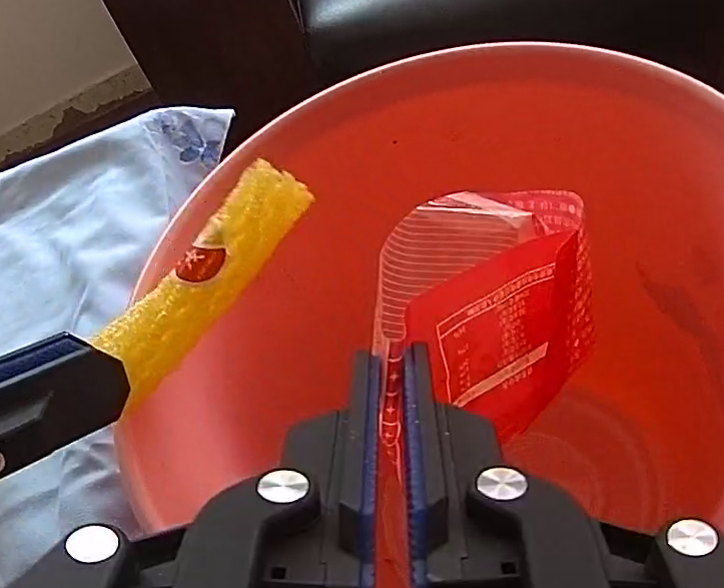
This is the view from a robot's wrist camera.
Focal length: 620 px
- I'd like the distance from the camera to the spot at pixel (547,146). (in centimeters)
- ~24.1 cm
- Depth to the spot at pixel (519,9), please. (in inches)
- ~23.1 in
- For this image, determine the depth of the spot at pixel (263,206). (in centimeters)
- ~14.3 cm
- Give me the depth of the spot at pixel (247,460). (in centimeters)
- ~19.8 cm
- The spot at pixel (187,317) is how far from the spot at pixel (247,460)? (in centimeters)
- ~7.5 cm
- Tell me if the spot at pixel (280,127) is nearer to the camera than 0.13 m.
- no
